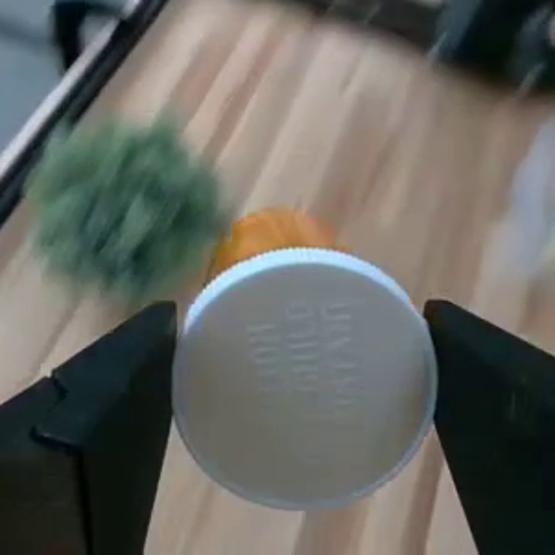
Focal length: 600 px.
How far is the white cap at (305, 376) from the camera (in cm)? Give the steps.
Actual span: about 4.5 cm
Endpoints: (305, 249), (305, 507)
Span in pixels = 507 - 249 = 258 px
Depth = focal length * actual span / span in pixels = 600 * 4.5 / 258 = 10.5 cm
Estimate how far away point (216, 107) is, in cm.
61.4
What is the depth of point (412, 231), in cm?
55.9
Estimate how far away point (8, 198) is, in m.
0.521
